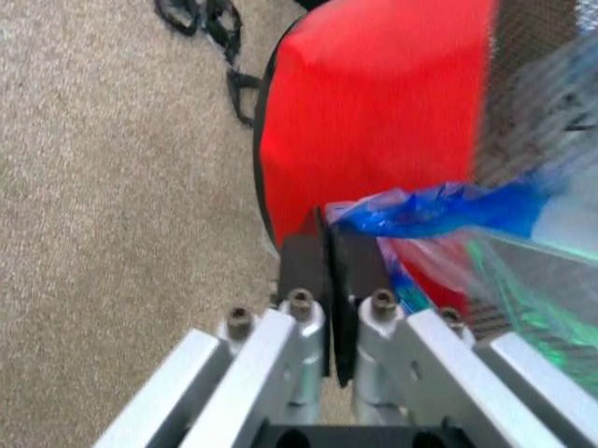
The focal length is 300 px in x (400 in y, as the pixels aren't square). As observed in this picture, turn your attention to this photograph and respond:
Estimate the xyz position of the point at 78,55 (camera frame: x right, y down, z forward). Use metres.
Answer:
(-0.221, -0.130, 0.303)

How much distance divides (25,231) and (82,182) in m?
0.05

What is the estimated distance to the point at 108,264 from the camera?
29.3 cm

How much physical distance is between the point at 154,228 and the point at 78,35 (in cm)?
16.4

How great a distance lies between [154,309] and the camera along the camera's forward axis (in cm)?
30.9

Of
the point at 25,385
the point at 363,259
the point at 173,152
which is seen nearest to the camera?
the point at 363,259

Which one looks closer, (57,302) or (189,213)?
(57,302)

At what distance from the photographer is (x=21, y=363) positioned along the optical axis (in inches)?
10.08

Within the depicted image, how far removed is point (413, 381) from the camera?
7.6 centimetres

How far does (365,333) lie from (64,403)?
0.30m

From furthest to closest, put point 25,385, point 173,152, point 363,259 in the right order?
point 173,152
point 25,385
point 363,259

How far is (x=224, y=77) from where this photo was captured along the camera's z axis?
384 mm

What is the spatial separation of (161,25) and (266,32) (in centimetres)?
14.0

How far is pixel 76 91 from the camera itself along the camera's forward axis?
0.977 feet

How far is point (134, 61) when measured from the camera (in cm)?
32.9

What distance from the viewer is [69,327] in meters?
0.27

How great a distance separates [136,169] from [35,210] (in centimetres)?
8.9

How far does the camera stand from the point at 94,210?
0.962 feet

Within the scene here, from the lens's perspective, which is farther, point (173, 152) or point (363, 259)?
point (173, 152)

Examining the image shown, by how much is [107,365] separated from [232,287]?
0.13 metres

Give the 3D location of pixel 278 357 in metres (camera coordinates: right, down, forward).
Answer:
(-0.004, 0.023, 0.072)

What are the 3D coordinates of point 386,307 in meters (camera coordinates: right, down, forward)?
(0.025, 0.017, 0.086)
